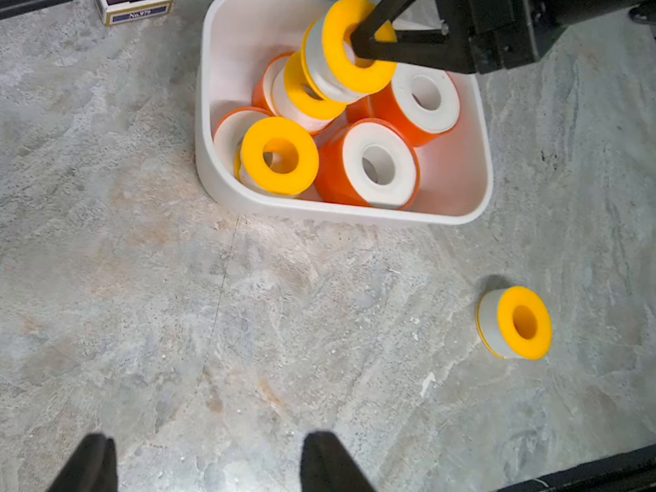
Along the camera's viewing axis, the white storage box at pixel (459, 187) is 41 cm out.
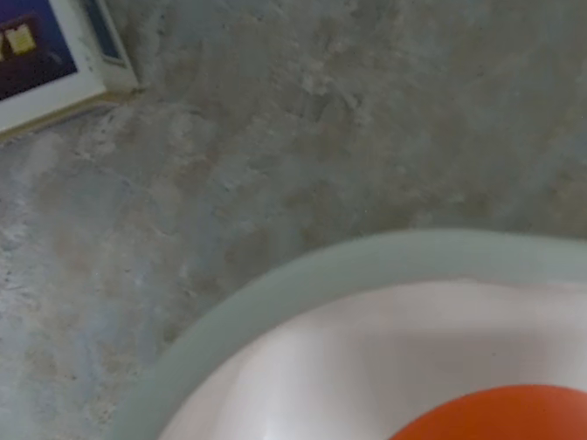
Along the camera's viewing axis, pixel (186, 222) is 14 cm out.
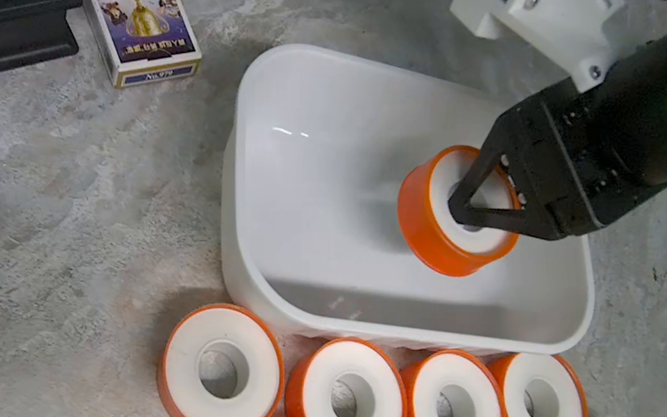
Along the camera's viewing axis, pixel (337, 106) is 39 cm out.
